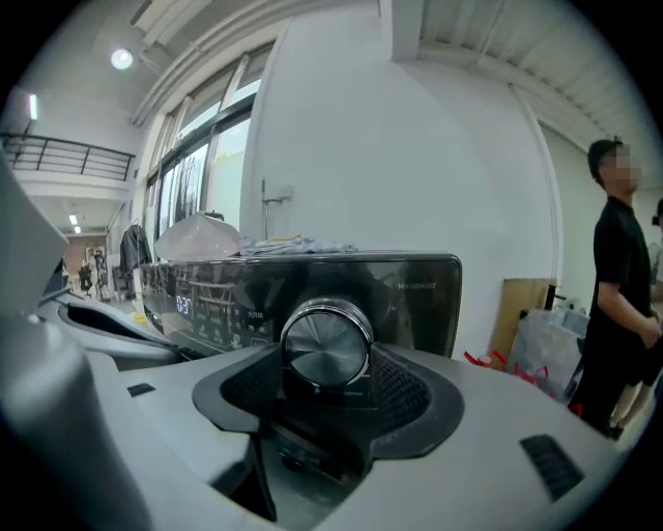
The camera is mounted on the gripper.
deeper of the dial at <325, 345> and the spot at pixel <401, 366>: dial at <325, 345>
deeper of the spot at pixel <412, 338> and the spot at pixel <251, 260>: spot at pixel <251, 260>
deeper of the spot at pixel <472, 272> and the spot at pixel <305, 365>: spot at pixel <472, 272>
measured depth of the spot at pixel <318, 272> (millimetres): 115
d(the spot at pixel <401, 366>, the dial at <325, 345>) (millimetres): 50
